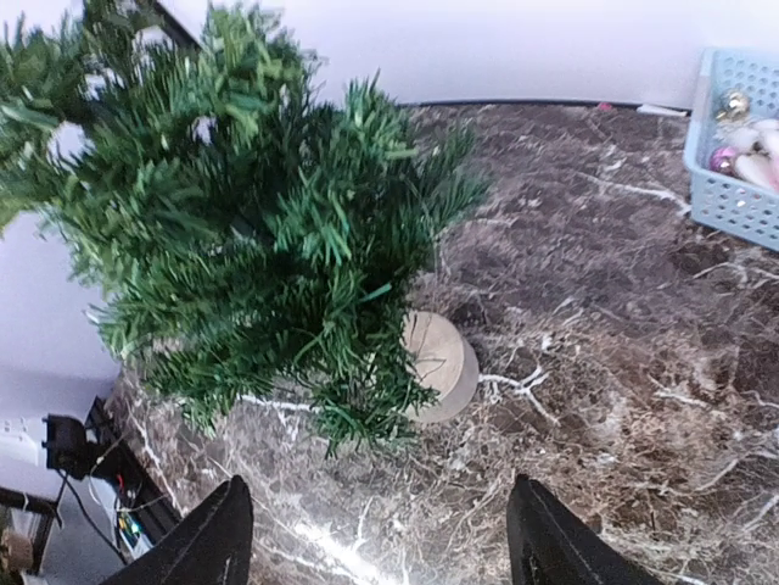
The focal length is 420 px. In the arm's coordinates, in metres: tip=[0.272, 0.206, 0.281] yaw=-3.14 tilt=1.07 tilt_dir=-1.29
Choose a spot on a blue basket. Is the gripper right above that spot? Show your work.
Blue basket: pixel (718, 204)
Where the gripper would land: (529, 511)
Offset right in the picture ≈ 0.231 m
Offset up in the picture ≈ 0.214 m
Picture right, in the arm's axes = (cos(yaw), sin(yaw)) = (cos(-3.14), sin(-3.14)) = (-1.000, -0.002)
Picture up, in the arm's axes = (-sin(yaw), cos(yaw)) = (0.002, -1.000)
Move = offset right × picture right + offset up × picture up = 0.231 × (-1.000, -0.002) + 0.214 × (0.002, -1.000) = (-0.231, -0.214) m
Goal = tip + move = (0.272, 0.206) + (-0.231, -0.214) = (0.041, -0.008) m
Length of the move = √((-0.231)² + (-0.214)²) = 0.315 m
Lined up (within 0.02 m)? 0.315 ≥ 0.02, so no
